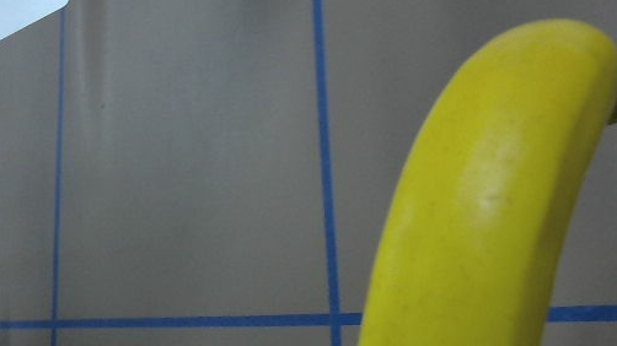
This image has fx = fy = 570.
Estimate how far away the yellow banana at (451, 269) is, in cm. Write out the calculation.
True size ≈ 3.1 cm
Opposite edges: (378, 248), (549, 297)
Size in the image = sqrt((549 - 378)^2 + (297 - 248)^2) = 178 px
Depth = focal length * true size / size in the image = 570 * 3.1 / 178 = 9.9 cm
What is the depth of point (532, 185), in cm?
9.5
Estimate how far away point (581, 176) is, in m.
0.103
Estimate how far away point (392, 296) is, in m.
0.099
